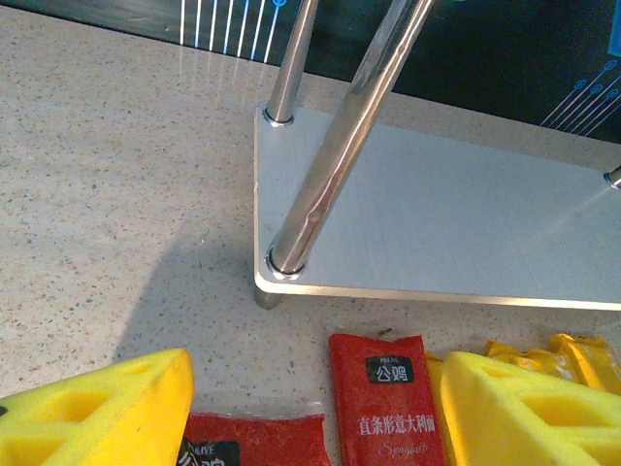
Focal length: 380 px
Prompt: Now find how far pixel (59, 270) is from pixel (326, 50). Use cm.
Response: about 42.0 centimeters

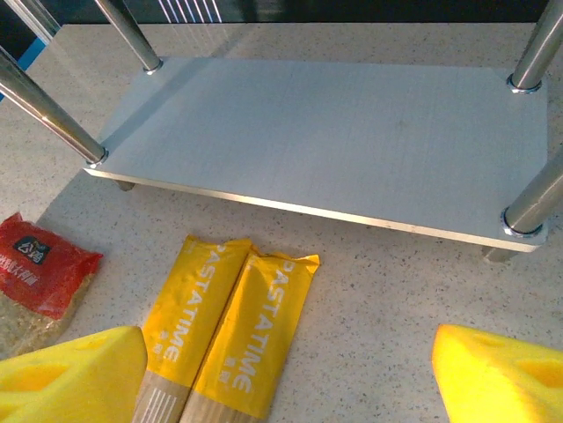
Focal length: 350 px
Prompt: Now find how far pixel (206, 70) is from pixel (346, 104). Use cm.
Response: about 20.1 centimeters

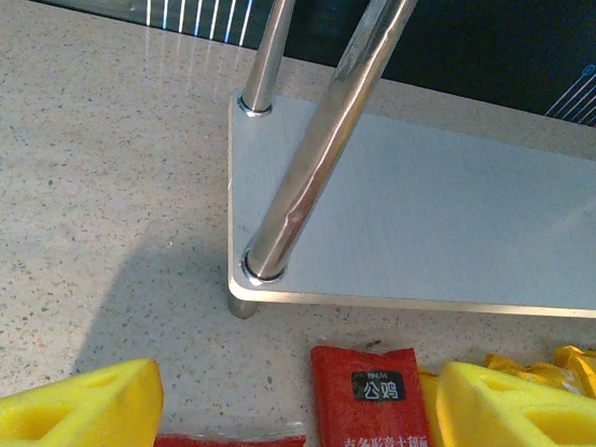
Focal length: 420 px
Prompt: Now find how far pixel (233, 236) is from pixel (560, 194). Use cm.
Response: about 35.9 centimeters

